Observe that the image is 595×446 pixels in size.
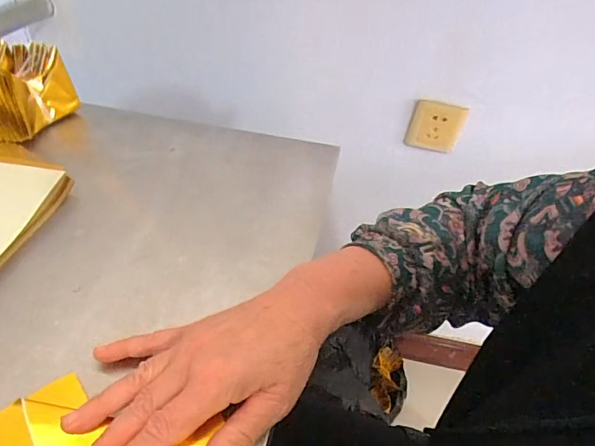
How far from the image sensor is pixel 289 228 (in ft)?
1.43

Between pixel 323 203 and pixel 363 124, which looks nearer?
pixel 323 203

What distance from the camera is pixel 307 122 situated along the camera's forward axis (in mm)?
790

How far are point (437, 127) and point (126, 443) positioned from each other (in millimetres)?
701

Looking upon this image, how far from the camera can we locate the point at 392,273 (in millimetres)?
331

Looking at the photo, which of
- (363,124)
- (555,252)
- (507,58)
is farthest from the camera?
(363,124)

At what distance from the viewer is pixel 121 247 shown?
39.5cm

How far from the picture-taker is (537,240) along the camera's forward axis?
308 millimetres

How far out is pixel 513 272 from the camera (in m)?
0.32

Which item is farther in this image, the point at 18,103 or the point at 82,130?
the point at 82,130

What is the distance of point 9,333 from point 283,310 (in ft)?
0.69

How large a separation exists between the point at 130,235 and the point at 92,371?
0.14 m

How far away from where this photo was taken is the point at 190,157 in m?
0.51

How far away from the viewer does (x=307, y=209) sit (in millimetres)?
463

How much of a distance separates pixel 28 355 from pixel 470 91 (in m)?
0.71

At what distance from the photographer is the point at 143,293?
35.7 cm

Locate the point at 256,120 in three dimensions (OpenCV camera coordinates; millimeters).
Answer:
(-75, -184, 801)

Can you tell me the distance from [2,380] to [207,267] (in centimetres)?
17.0

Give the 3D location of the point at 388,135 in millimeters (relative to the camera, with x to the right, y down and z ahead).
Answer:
(167, -158, 819)

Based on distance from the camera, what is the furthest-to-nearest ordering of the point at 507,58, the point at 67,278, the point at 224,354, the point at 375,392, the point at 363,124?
1. the point at 375,392
2. the point at 363,124
3. the point at 507,58
4. the point at 67,278
5. the point at 224,354

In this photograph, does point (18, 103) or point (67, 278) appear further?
point (18, 103)

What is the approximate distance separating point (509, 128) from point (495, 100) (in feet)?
0.29

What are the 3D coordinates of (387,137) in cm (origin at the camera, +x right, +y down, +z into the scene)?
(16.4, -15.6, 82.0)
